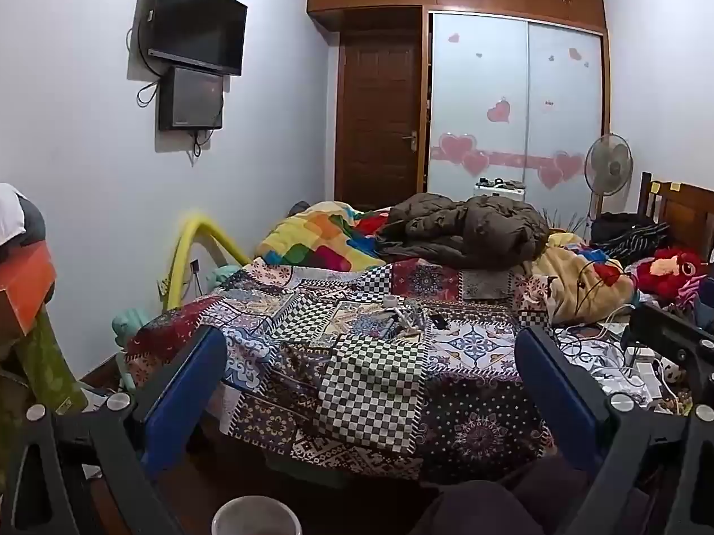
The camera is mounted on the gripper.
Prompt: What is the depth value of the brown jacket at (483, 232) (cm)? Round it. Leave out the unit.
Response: 94

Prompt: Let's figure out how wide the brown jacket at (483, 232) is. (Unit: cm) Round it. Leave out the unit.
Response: 21

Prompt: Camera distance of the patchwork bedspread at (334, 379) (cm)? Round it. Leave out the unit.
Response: 63

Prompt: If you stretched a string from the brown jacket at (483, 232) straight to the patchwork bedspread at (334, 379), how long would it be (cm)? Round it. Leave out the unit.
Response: 58

